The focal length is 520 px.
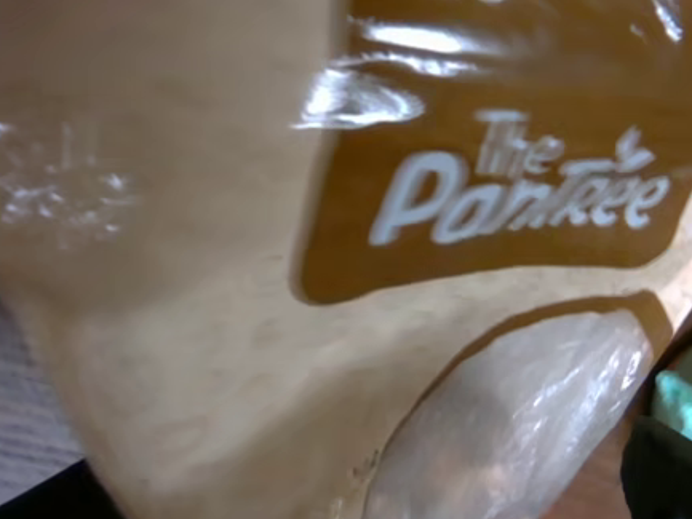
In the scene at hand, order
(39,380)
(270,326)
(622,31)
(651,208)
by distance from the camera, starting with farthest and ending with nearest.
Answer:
(651,208)
(622,31)
(270,326)
(39,380)

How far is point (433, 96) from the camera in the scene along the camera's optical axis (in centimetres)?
14.6

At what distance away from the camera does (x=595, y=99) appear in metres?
0.170

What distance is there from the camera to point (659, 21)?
17.3 cm

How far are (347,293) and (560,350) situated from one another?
9.7 centimetres

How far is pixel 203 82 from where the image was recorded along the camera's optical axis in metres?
0.123

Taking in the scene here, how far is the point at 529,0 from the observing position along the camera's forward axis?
149 millimetres

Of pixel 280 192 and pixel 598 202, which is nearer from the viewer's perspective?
pixel 280 192

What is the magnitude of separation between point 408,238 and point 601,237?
0.284ft

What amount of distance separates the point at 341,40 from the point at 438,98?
0.033 m

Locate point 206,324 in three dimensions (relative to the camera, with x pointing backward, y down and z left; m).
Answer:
(-0.138, 0.017, 0.035)

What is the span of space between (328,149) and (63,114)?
0.059 metres

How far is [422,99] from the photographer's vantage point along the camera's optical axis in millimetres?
145

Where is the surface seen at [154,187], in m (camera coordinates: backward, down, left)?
(-0.125, -0.017, 0.043)

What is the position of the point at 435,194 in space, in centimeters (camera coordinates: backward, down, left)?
(-15.6, -2.0, -2.7)

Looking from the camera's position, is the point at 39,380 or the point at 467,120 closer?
the point at 39,380

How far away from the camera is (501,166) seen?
16.2cm

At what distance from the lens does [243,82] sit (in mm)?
126

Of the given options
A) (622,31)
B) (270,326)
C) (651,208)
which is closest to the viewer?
(270,326)

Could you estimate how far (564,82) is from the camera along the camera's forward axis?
163 mm

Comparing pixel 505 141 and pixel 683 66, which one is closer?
pixel 505 141

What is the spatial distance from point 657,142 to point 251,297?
0.163 meters

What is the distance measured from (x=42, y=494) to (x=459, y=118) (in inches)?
5.12
